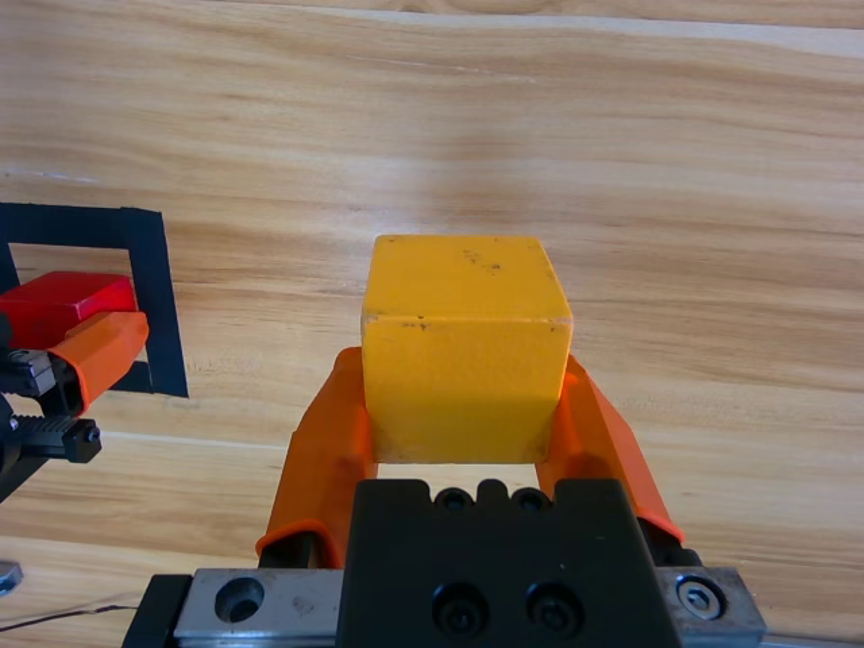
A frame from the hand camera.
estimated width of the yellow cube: 4.3 cm
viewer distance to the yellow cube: 10.7 cm
